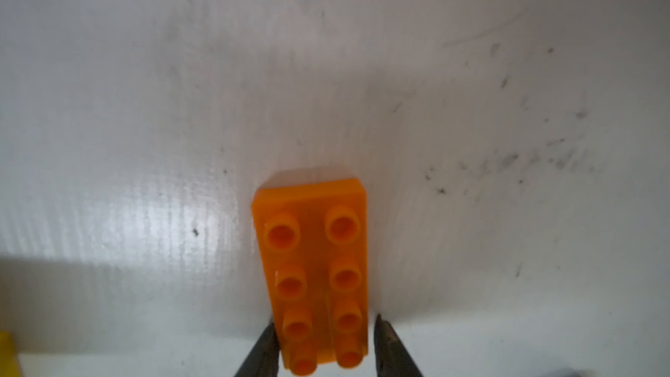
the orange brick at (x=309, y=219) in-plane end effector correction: 0.2 in left, 2.0 in up
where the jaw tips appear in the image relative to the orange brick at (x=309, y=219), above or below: below
